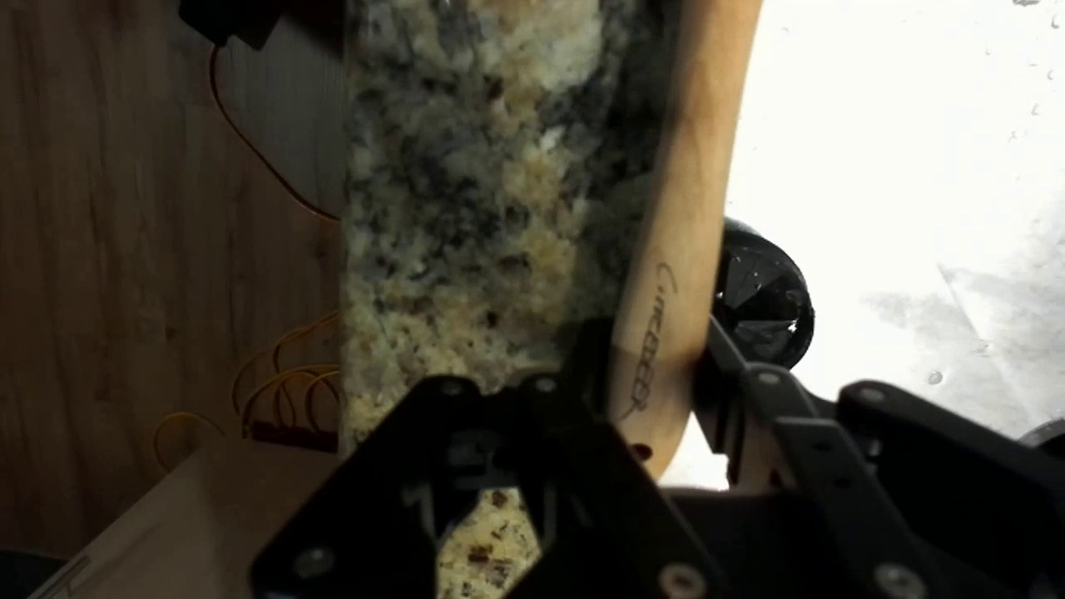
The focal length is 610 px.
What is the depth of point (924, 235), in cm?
30.2
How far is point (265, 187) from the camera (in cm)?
104.6
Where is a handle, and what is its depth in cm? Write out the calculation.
Position in the image: (667, 298)
Edges: (643, 225), (721, 241)
Size in pixels = √((721 − 643)² + (241 − 225)²) = 80 px
True size ≈ 1.8 cm
Distance = focal length × true size ÷ size in pixels = 610 × 1.8 ÷ 80 = 13.7 cm
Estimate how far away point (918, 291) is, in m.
0.31
